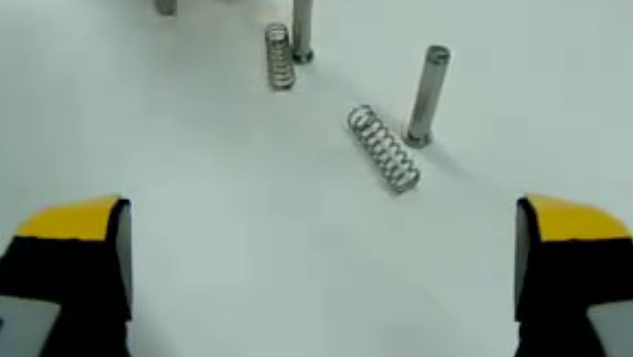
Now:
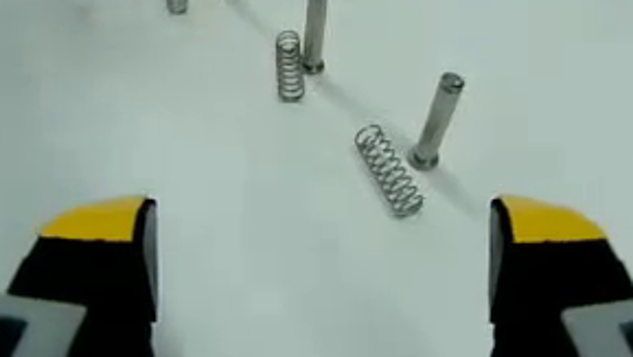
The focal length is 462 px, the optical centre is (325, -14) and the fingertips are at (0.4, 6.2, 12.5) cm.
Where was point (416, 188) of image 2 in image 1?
[411, 163]
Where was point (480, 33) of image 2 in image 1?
[467, 18]
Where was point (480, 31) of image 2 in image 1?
[467, 17]
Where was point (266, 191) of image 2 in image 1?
[260, 176]
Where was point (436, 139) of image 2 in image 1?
[428, 115]
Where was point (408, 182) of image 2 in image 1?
[403, 158]
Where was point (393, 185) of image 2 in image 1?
[387, 162]
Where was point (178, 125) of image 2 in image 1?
[171, 120]
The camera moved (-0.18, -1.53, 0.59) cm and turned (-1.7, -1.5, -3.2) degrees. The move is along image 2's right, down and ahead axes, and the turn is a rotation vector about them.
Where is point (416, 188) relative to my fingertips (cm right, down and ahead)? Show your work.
Same point in image 1: (411, 163)
Lens distortion: too large to triangulate
Depth by eye ~ 20.1 cm
Right of the camera ~ 4.3 cm
Down from the camera ~ 9.6 cm
From the fingertips = (right, down, depth) - fingertips = (4.3, 9.6, 20.1) - (0.4, 6.2, 12.5) = (3.9, 3.4, 7.6) cm
Between the fingers? no
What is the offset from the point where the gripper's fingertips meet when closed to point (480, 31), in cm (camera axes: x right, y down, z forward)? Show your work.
Same point in image 1: (467, 17)
Lens distortion: too large to triangulate
Depth by eye ~ 34.2 cm
Right of the camera ~ 12.0 cm
Down from the camera ~ 3.5 cm
From the fingertips = (right, down, depth) - fingertips = (12.0, 3.5, 34.2) - (0.4, 6.2, 12.5) = (11.6, -2.7, 21.7) cm
Between the fingers? no
